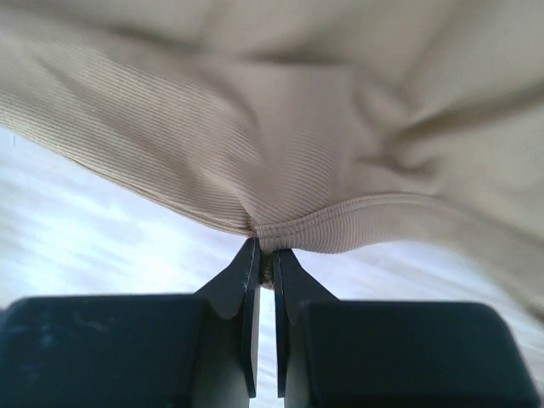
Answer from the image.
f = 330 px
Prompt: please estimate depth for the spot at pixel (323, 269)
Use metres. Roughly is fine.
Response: Somewhere near 0.22 metres.

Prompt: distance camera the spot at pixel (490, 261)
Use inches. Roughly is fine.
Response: That's 7 inches.

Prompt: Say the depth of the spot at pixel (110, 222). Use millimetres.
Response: 236 millimetres from the camera.

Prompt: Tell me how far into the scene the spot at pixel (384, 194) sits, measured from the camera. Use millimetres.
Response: About 168 millimetres.

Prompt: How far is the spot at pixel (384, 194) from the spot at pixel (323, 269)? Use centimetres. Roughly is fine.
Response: It comes to 7 centimetres.

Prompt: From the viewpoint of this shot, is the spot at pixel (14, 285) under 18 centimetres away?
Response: No

